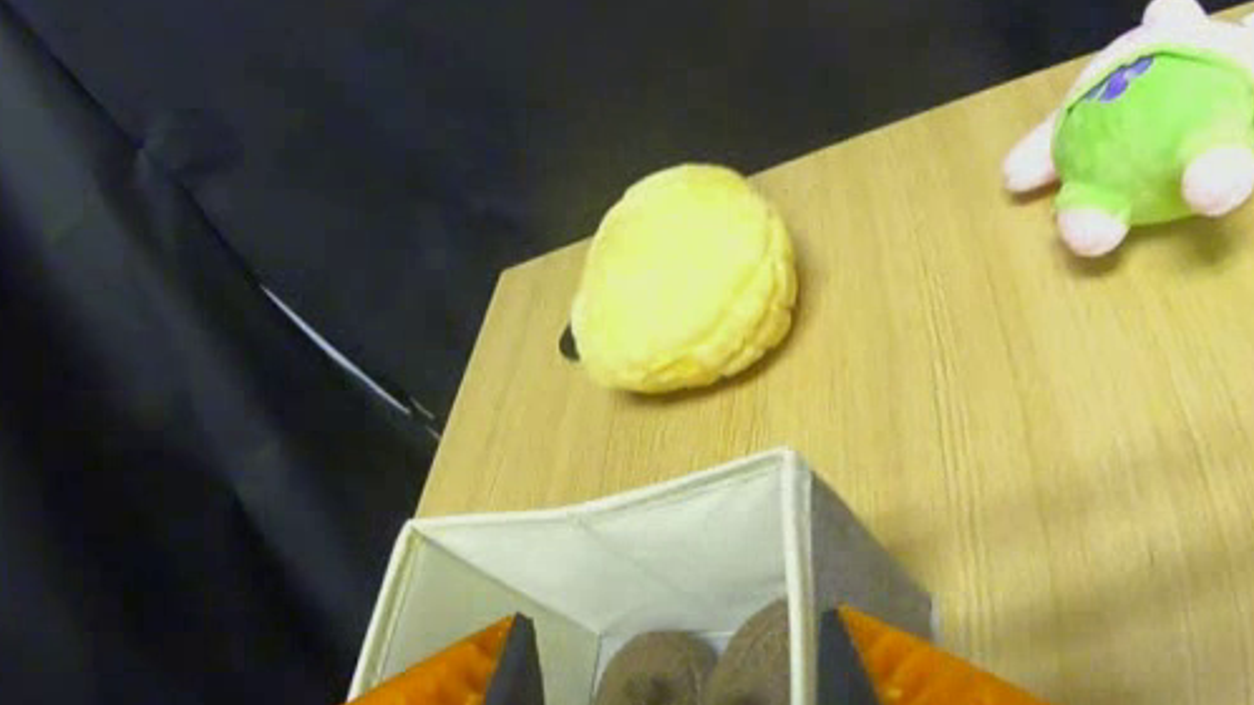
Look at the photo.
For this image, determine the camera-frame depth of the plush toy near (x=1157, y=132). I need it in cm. 36.9 cm
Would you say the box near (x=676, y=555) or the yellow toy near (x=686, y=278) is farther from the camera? the yellow toy
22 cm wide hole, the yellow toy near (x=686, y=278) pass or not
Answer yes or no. yes
